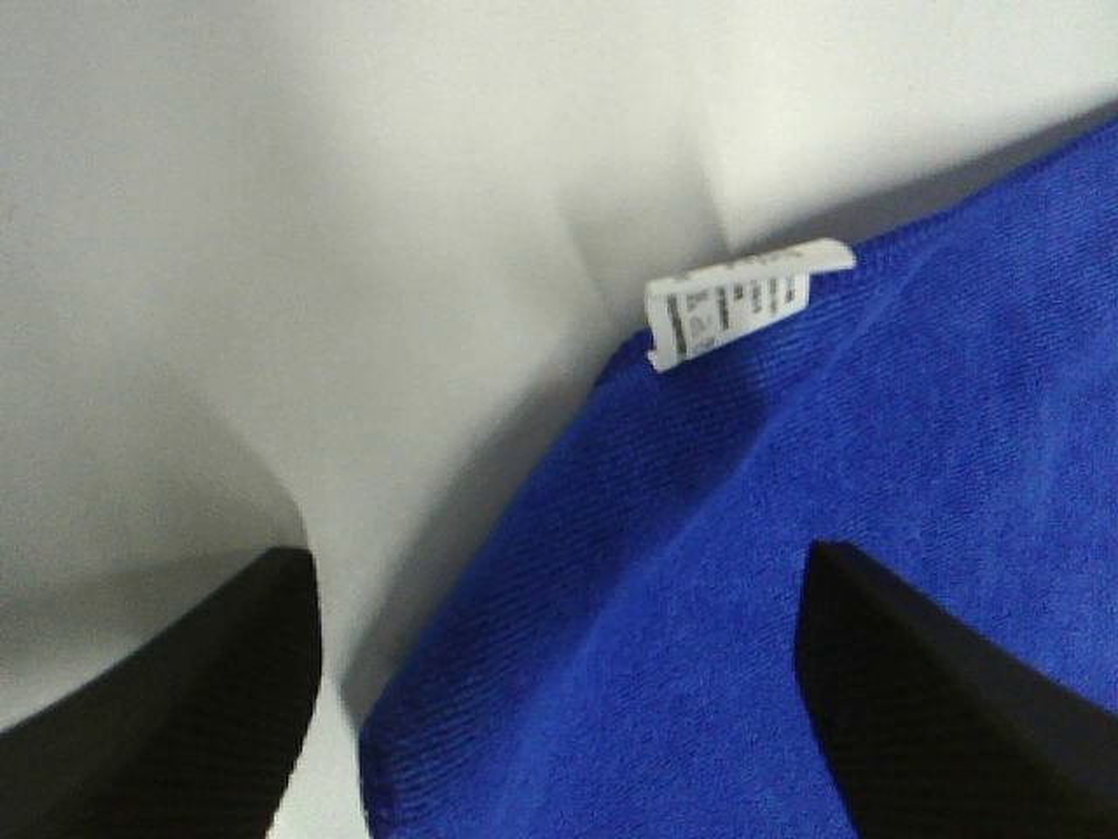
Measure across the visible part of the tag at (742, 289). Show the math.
Real span ≈ 3.1 cm
Opposite edges: (651, 329), (847, 245)
Span in the image = sqrt((847 - 651)^2 + (329 - 245)^2) = 213 px
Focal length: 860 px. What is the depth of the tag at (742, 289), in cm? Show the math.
Depth = focal length * real span / span in the image = 860 * 3.1 / 213 = 12.5 cm
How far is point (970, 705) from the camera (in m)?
0.079
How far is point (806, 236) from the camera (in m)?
0.158
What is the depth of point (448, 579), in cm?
13.7
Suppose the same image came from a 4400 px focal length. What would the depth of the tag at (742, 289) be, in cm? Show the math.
Depth = focal length * real span / span in the image = 4400 * 3.1 / 213 = 64.0 cm
